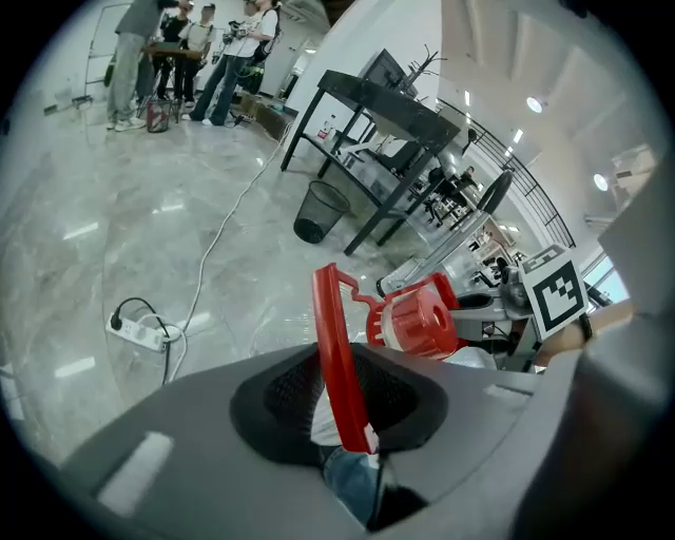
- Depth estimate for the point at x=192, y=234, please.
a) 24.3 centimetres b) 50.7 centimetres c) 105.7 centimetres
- b
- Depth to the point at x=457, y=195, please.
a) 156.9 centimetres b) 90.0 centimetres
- a
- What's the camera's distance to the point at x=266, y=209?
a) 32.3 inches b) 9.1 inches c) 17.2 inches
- a
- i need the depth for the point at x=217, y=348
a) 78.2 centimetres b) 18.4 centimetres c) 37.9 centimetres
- c
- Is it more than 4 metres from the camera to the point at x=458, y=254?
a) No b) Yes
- a
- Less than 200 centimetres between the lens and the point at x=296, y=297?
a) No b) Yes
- b
